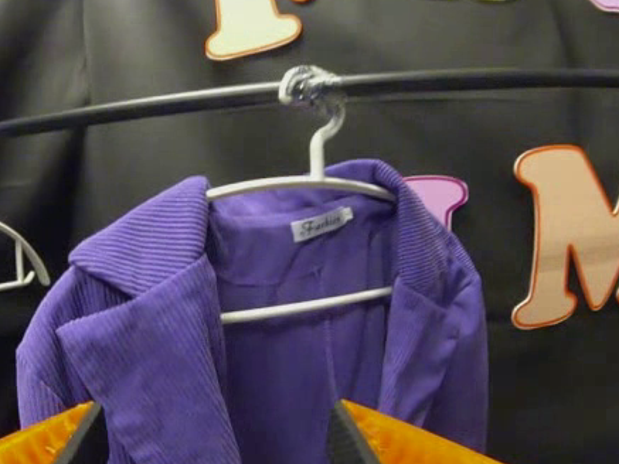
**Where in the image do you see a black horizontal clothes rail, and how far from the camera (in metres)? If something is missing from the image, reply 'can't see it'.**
(448,85), 0.294 meters

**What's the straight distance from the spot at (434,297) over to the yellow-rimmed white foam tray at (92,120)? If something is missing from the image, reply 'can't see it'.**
can't see it

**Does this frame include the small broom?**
no

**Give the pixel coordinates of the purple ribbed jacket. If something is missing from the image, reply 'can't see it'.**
(221,419)

